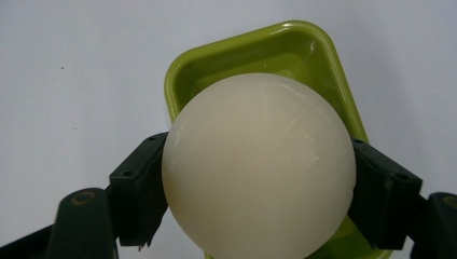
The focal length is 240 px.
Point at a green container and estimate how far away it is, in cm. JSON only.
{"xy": [288, 50], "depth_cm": 13.6}
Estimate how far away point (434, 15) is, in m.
0.154
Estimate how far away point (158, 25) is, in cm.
16.7
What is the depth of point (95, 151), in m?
0.159
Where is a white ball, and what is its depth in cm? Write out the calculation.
Position in the image: (259, 165)
Edges: (163, 166), (355, 166)
Apparent size = 355 − 163 = 192 px
Physical size ≈ 6.3 cm
Distance = focal length × physical size ÷ apparent size = 240 × 6.3 ÷ 192 = 7.9 cm
